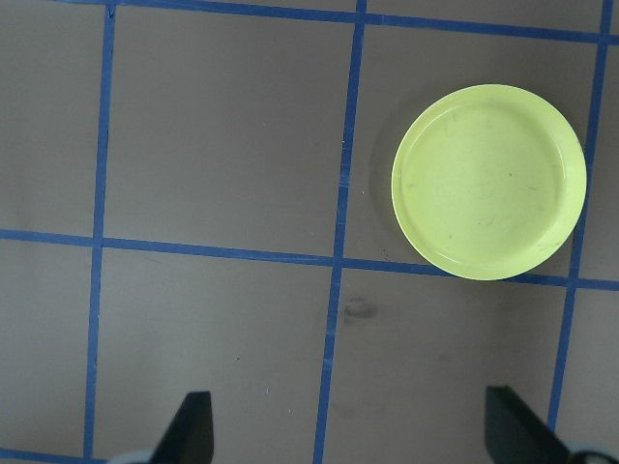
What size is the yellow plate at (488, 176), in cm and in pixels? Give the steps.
Physical span ≈ 18.7 cm
Opposite edges: (488, 84), (488, 279)
Span in the image = 279 − 84 = 195 px
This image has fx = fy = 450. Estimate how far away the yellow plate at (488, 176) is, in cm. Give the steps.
Depth = focal length × physical span / span in the image = 450 × 18.7 / 195 = 43.2 cm
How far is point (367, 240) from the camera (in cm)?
45.0
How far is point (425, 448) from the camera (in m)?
0.469
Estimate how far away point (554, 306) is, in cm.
45.4
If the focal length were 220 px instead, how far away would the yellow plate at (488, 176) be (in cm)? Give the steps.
Depth = focal length × physical span / span in the image = 220 × 18.7 / 195 = 21.1 cm
